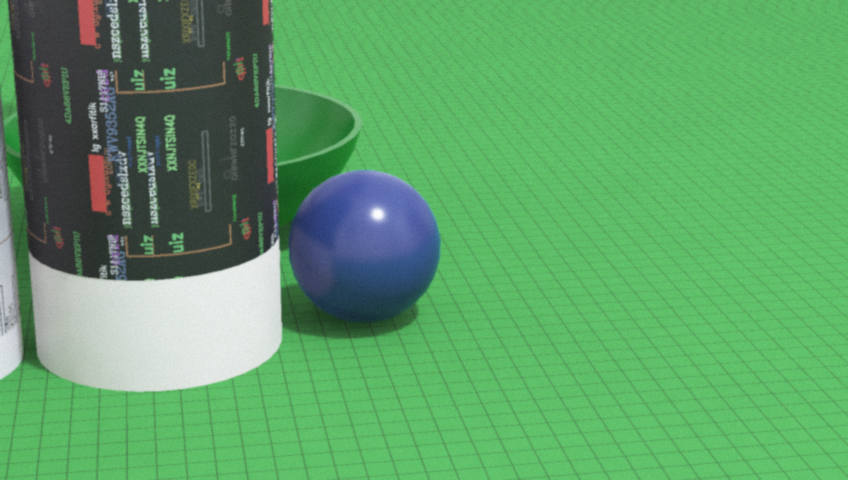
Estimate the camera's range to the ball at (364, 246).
22.2 inches
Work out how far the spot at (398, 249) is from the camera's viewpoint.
22.3 inches
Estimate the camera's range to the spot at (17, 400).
20.9 inches
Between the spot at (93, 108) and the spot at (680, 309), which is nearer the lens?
The spot at (93, 108)
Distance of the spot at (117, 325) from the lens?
20.9 inches
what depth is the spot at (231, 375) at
21.6 inches
